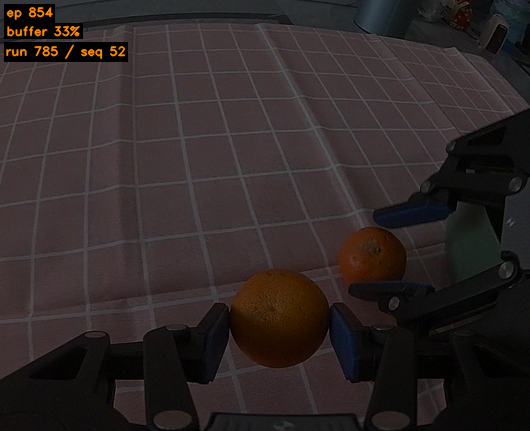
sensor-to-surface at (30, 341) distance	18 cm
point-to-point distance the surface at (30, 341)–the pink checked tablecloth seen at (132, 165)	15 cm
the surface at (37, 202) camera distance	23 cm
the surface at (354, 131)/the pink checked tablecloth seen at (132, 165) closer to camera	The pink checked tablecloth seen at (132, 165)
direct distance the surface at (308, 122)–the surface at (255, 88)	6 cm
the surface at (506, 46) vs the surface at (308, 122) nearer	The surface at (308, 122)
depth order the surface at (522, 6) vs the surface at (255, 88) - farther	The surface at (522, 6)
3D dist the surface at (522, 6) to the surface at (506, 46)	31 cm
